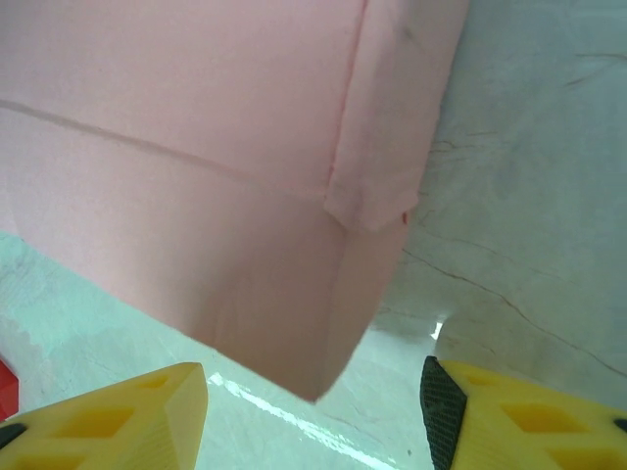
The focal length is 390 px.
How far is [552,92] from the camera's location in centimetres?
7.4

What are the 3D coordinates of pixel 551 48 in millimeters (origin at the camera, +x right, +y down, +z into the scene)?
(46, -36, 72)

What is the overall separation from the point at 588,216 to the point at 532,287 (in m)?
0.02

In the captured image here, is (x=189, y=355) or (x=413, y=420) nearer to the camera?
(x=413, y=420)

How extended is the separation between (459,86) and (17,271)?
235 millimetres

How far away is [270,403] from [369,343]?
0.157 ft

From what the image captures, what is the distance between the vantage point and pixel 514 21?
0.07 metres

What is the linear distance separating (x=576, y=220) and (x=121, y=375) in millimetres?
186

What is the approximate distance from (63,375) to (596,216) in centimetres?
24.6

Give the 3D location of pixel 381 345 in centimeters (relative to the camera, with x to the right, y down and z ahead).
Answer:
(2.0, 3.0, 10.5)

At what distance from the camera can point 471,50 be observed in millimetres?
79

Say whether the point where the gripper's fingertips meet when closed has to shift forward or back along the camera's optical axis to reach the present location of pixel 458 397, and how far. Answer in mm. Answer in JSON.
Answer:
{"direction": "back", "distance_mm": 21}

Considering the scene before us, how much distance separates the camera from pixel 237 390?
0.455ft

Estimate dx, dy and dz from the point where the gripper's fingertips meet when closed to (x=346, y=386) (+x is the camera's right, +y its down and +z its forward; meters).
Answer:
(0.010, 0.010, 0.021)

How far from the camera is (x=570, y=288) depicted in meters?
0.08

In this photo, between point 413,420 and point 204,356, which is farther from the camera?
point 204,356

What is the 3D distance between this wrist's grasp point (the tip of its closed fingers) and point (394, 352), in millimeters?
24

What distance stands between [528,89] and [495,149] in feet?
0.04

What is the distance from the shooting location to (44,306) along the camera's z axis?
0.658 feet

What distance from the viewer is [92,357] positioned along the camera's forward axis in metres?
0.19

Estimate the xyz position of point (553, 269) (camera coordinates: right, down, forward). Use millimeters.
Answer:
(51, 7, 80)

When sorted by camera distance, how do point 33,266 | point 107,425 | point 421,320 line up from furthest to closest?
point 33,266
point 421,320
point 107,425

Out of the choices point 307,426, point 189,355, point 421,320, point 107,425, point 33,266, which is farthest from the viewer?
point 33,266

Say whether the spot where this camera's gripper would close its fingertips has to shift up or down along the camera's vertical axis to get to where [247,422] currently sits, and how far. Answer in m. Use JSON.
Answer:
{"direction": "down", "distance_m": 0.033}

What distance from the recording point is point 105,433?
71 mm

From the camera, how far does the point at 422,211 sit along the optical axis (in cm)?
9.1

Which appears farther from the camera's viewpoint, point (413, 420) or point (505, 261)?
point (413, 420)
